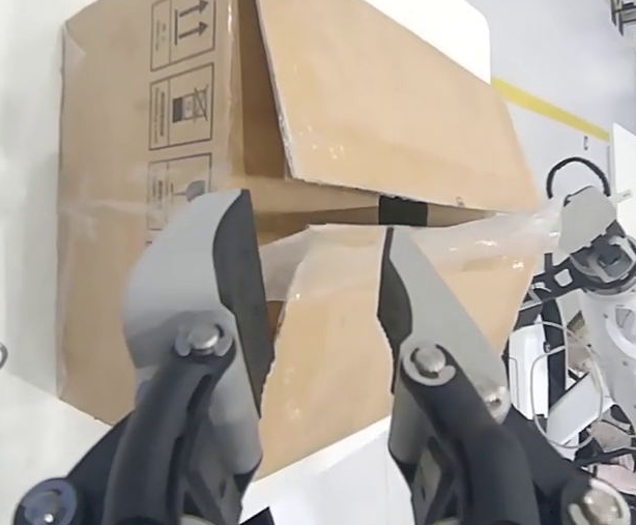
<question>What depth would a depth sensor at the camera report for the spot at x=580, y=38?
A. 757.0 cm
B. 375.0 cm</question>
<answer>B</answer>
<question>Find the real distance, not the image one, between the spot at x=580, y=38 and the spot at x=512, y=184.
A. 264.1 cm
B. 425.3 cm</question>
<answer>B</answer>
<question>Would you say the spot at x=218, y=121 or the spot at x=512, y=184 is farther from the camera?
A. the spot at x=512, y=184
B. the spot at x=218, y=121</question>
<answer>A</answer>
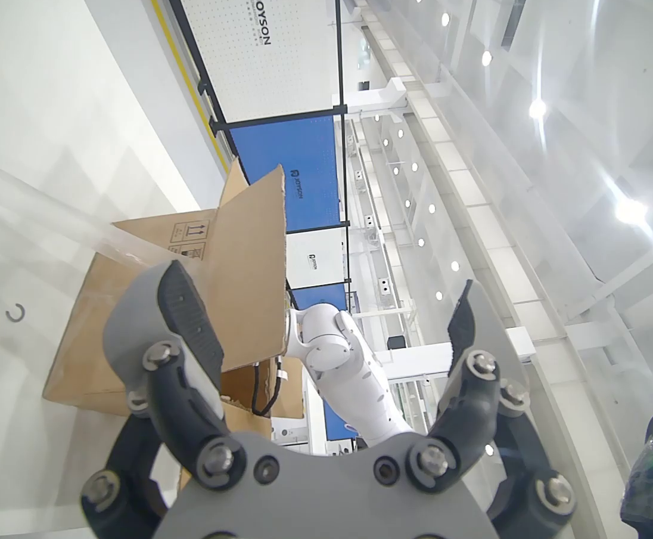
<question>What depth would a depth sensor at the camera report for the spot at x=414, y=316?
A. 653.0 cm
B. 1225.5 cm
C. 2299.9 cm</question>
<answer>A</answer>
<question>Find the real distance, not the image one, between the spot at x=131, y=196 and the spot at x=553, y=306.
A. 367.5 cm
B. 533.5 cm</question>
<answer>B</answer>
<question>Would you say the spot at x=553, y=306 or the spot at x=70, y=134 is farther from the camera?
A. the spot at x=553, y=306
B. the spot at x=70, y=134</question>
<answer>A</answer>
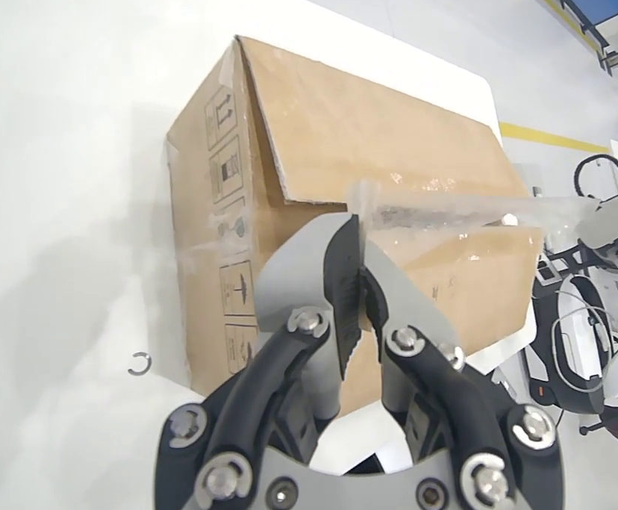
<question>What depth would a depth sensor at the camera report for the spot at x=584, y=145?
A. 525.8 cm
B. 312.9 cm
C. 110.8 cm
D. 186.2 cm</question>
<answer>B</answer>
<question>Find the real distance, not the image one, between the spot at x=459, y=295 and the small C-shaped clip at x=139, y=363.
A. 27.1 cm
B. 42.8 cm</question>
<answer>A</answer>
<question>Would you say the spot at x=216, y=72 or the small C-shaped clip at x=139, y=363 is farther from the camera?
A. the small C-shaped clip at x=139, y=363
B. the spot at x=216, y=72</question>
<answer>A</answer>
